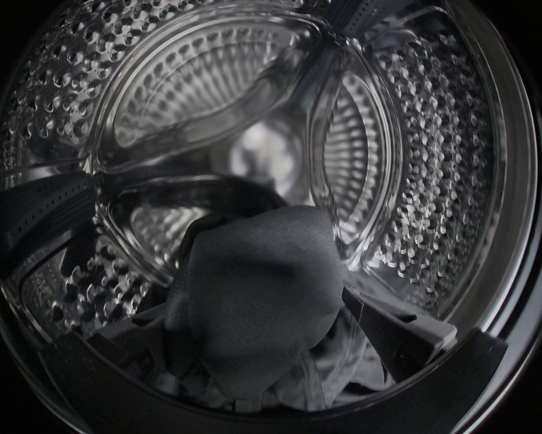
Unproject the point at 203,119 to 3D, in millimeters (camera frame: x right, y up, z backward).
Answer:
(-70, 101, -127)

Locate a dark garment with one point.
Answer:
(254, 293)

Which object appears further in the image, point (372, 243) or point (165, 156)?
point (372, 243)

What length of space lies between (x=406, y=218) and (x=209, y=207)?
1.036 feet

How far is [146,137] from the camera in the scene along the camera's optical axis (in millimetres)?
125

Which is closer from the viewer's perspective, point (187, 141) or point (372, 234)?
point (187, 141)

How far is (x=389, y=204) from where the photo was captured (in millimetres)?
238

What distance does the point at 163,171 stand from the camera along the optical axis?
0.143 metres

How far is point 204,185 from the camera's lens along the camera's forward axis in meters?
0.154

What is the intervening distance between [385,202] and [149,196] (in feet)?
1.294

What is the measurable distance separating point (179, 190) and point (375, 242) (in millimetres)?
334

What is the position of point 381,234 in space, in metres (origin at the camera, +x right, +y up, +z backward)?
(0.215, -0.033, -0.241)

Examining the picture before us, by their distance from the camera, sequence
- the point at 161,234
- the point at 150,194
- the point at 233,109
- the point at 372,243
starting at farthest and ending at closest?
the point at 372,243, the point at 161,234, the point at 150,194, the point at 233,109

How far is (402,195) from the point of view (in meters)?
0.214

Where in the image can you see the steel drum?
(440, 169)

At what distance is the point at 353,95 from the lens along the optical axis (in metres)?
0.180

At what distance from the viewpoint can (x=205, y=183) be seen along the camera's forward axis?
15.3 centimetres

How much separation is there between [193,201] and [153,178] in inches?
2.28

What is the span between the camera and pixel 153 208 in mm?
165
